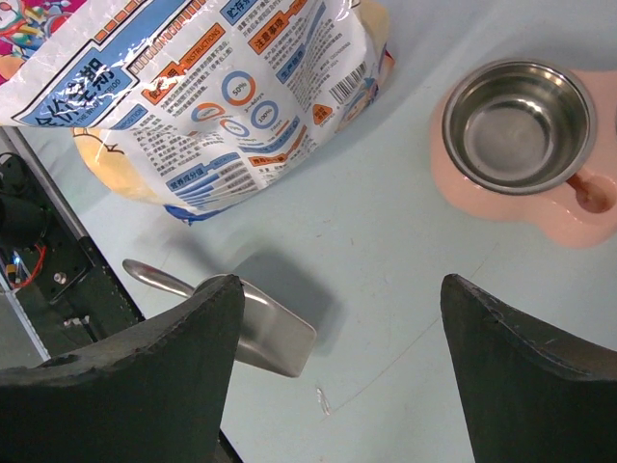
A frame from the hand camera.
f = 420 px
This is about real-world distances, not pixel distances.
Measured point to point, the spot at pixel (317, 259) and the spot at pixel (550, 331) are 372 mm apart.
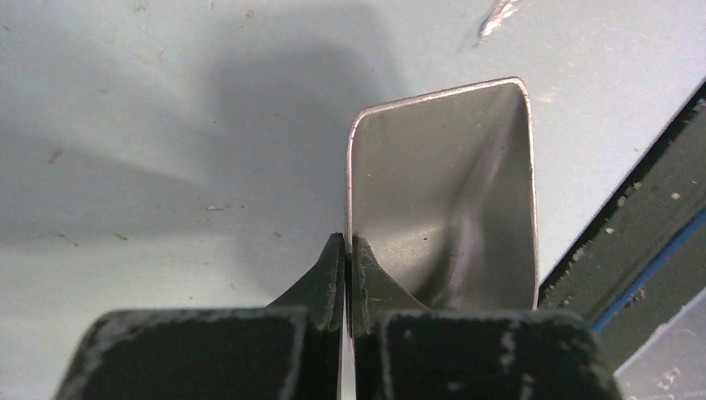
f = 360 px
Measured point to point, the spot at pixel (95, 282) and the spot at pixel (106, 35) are 102 mm apart.
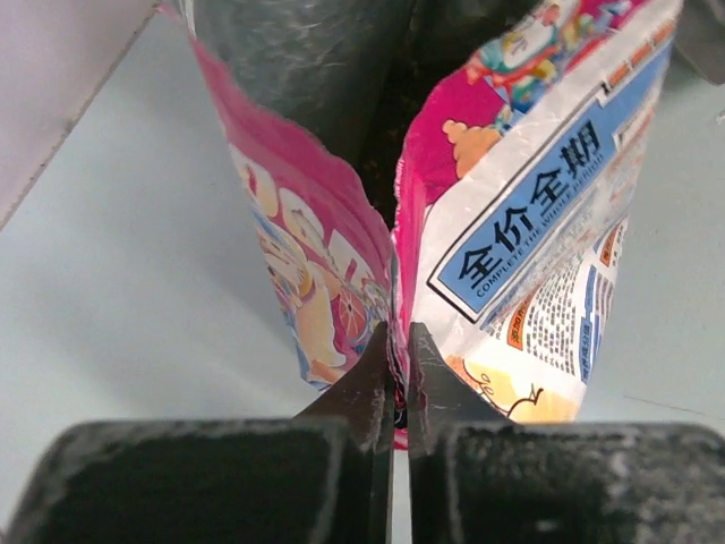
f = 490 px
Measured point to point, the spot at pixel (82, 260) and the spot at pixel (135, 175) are 105 mm apart.
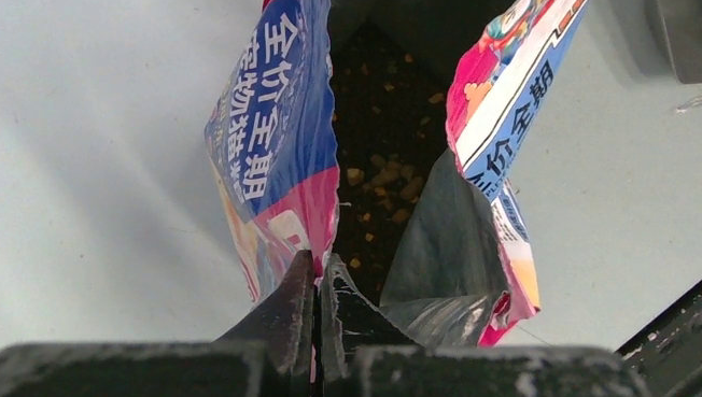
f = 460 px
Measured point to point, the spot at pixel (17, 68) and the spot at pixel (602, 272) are 606 mm apart.
